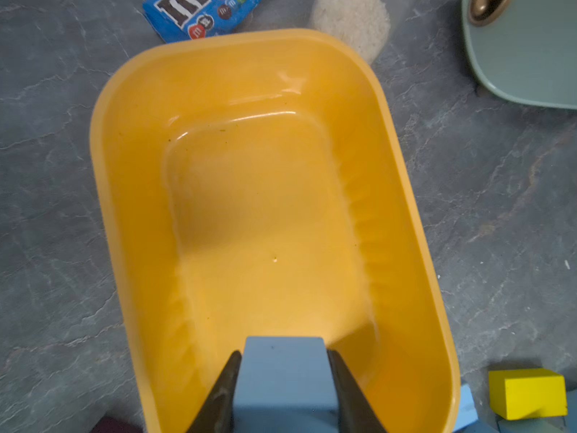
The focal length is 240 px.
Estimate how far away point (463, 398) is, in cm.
19.2
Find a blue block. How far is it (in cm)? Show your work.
Location: (284, 397)
Edges: (236, 384), (334, 384)
Span in the image = 334 - 236 = 98 px
Actual span ≈ 2.9 cm
Distance from the camera = focal length × actual span / span in the image = 240 × 2.9 / 98 = 7.1 cm
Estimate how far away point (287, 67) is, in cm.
15.8
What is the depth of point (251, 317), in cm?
18.3
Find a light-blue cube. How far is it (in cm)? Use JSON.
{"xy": [468, 417], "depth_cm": 19.2}
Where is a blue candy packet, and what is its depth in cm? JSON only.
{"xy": [183, 19], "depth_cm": 18.6}
